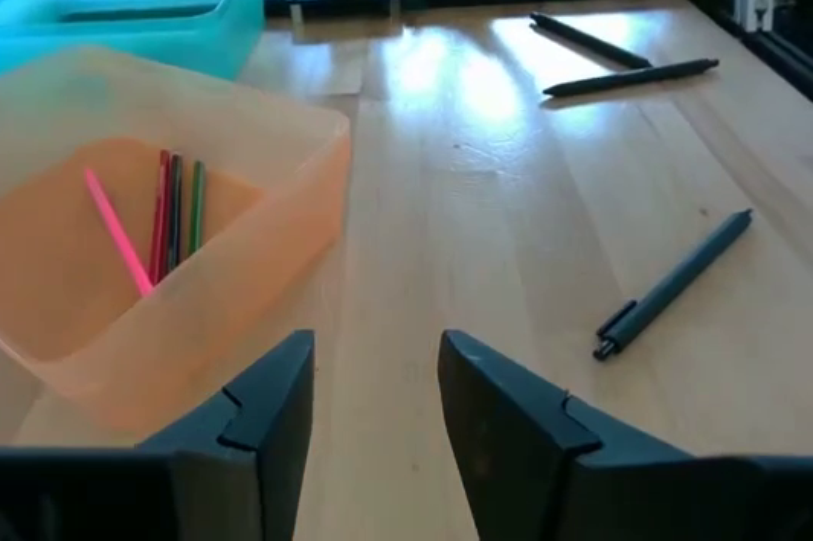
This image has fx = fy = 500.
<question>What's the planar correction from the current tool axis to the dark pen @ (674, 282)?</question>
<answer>Right 15.7 centimeters / down 3.2 centimeters.</answer>
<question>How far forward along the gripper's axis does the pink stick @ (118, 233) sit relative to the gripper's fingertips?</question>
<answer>20.0 centimeters.</answer>
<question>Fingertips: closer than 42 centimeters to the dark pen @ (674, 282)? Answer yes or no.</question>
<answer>Yes.</answer>
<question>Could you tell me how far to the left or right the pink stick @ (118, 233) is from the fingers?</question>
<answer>Left 14.6 centimeters.</answer>
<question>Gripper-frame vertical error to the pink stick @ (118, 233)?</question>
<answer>Down 2.7 centimeters.</answer>
